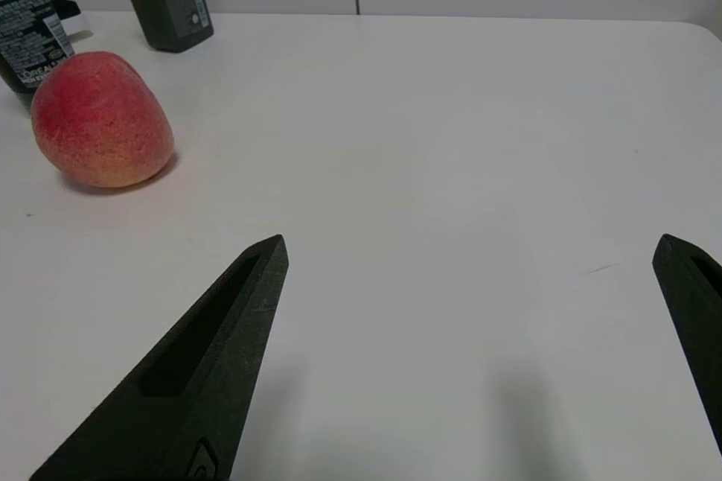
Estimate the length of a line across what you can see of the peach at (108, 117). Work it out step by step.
Actual span ~ 7.4 cm
Endpoints: (50, 161), (148, 89)
Span in pixels = sqrt((148 - 50)**2 + (161 - 89)**2) = 122 px
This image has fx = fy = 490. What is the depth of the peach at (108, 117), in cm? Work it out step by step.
Distance = focal length * actual span / span in pixels = 490 * 7.4 / 122 = 29.7 cm
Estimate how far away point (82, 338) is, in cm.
23.8
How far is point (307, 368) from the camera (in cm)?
22.5
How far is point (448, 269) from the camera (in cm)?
27.1
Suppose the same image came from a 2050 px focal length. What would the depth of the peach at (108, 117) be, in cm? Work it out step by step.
Distance = focal length * actual span / span in pixels = 2050 * 7.4 / 122 = 124.3 cm
